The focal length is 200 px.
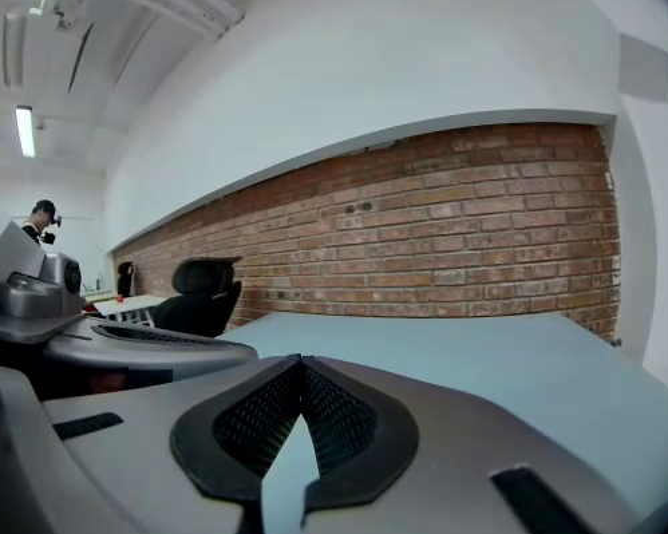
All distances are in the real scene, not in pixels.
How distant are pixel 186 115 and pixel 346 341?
5.547ft

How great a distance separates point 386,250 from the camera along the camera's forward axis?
75.0cm

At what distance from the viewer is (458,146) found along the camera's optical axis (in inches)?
23.91

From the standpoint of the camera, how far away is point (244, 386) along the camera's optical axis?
0.071 m

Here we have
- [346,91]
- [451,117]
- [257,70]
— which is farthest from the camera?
[257,70]

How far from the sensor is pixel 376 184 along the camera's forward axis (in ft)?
2.405

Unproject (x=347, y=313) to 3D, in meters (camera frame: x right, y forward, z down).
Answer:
(0.057, 0.826, 0.192)

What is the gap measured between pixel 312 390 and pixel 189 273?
0.717 m

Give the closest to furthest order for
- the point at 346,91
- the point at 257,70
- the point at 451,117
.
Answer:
the point at 451,117 < the point at 346,91 < the point at 257,70

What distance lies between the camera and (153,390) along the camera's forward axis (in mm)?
52

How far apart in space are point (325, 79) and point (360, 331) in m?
0.951

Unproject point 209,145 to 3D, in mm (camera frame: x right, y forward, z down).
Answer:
(-679, 881, -685)

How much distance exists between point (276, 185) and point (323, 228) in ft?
1.084

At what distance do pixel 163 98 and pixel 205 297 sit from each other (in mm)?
2031

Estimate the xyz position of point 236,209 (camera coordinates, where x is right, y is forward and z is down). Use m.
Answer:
(-0.538, 1.007, -0.320)

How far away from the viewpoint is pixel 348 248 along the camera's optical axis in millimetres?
801

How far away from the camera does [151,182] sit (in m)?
1.189

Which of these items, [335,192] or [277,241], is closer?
[335,192]

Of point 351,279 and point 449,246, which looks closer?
point 449,246

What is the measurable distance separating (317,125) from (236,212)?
2.128ft

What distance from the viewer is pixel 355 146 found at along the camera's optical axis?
0.672 meters

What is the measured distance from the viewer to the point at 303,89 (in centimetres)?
64.9

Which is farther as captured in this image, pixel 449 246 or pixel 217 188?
pixel 217 188
